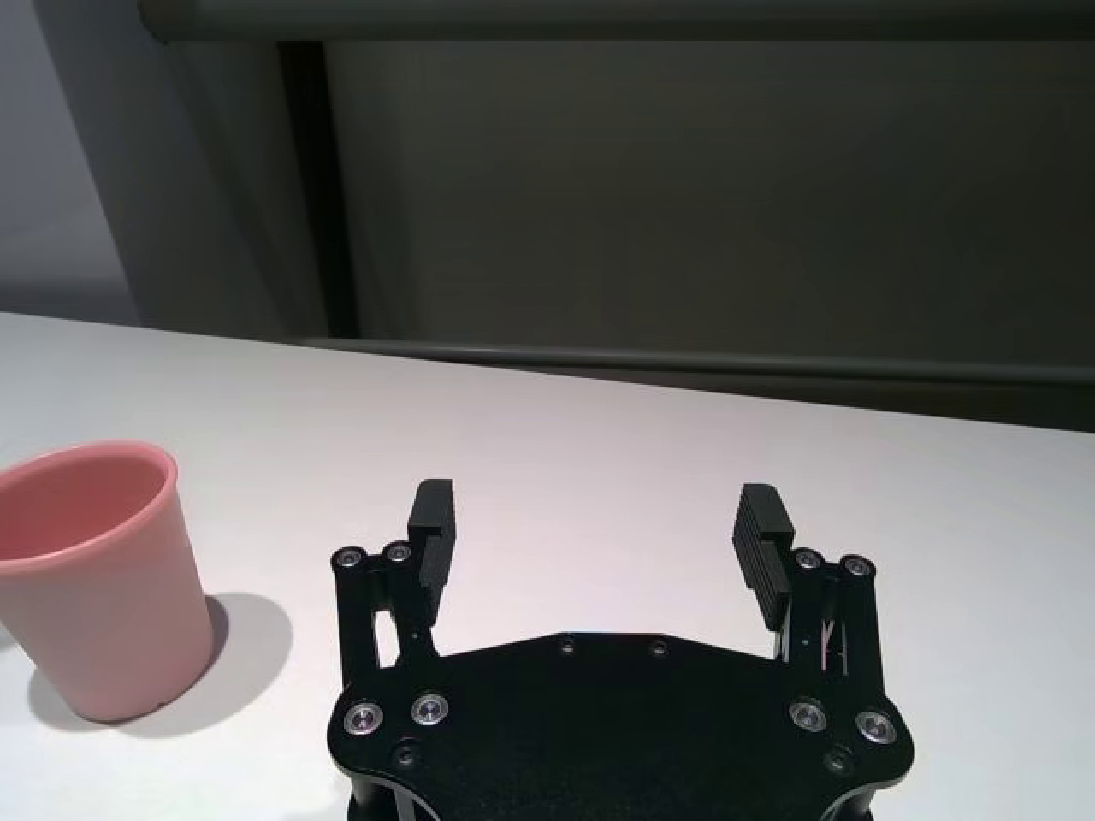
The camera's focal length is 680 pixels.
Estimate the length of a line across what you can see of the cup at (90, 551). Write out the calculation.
Physical span ≈ 10.0 cm
Endpoints: (68, 450), (127, 719)
Apparent span = √((127 - 68)² + (719 - 450)²) = 275 px
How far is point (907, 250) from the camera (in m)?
0.87
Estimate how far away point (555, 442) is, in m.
0.40
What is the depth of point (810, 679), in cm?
11.0
